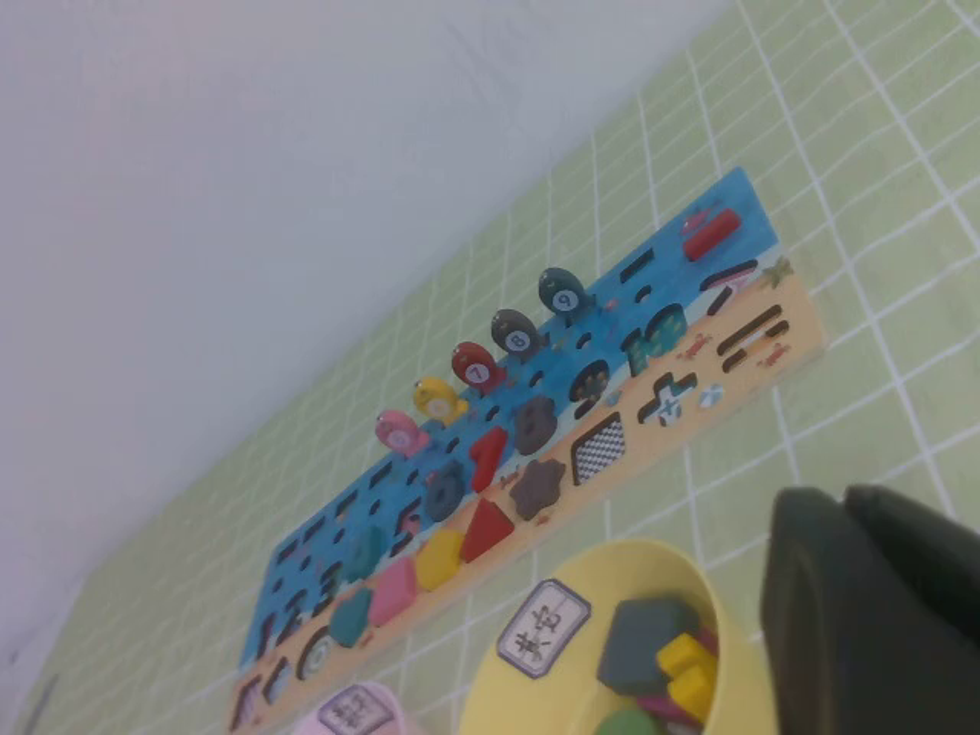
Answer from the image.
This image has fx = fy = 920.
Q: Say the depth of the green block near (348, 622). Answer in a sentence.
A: The scene depth at the green block near (348, 622) is 575 millimeters.
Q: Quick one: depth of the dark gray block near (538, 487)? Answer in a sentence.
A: Looking through the camera, the dark gray block near (538, 487) is about 497 millimeters away.
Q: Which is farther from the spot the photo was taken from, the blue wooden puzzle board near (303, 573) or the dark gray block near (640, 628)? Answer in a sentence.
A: For the blue wooden puzzle board near (303, 573) versus the dark gray block near (640, 628), the deeper object is the blue wooden puzzle board.
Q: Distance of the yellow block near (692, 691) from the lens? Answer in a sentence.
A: The yellow block near (692, 691) appears at a camera distance of 304 millimeters.
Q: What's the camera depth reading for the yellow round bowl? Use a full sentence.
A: The distance between the camera and the yellow round bowl comes out to 379 millimeters.
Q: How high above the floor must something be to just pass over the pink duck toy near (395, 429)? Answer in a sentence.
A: Measured up from the floor, the highest point of the pink duck toy near (395, 429) is at 35 millimeters.
